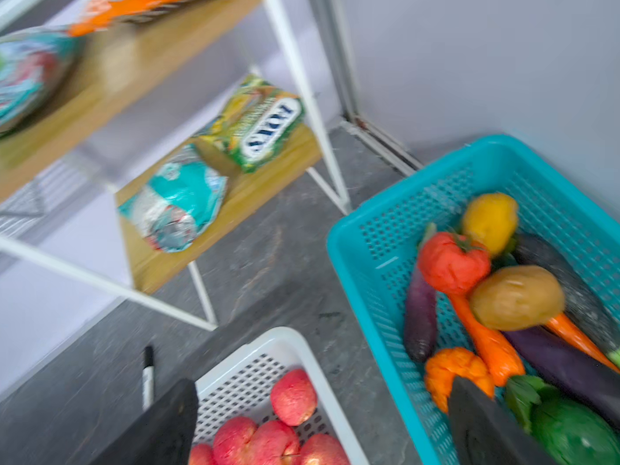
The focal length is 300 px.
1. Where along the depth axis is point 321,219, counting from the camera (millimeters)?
It's 523 mm away.
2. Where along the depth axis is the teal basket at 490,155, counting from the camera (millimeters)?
It's 363 mm away.
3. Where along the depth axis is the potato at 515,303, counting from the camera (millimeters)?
It's 290 mm away.
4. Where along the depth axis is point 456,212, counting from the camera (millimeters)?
It's 417 mm away.
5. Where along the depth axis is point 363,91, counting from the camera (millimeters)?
It's 574 mm away.
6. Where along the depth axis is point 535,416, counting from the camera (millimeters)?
It's 284 mm away.
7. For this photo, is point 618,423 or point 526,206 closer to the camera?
Going with point 618,423.
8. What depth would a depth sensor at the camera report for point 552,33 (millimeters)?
I'd estimate 250 mm.
